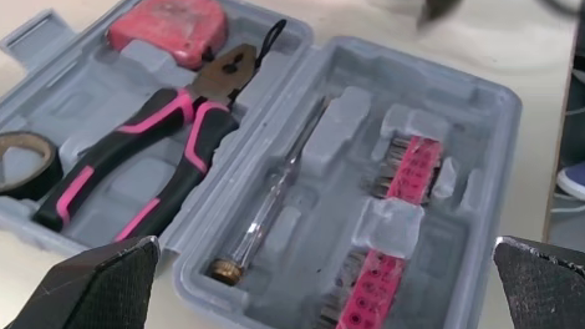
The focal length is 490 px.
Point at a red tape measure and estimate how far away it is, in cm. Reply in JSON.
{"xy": [168, 23], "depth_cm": 29.5}
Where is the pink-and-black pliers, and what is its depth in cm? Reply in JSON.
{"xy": [123, 143], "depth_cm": 24.3}
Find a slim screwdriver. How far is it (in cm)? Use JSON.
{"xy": [268, 202], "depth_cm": 23.4}
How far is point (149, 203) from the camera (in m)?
0.22
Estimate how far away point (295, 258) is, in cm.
22.3
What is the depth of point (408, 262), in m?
0.22
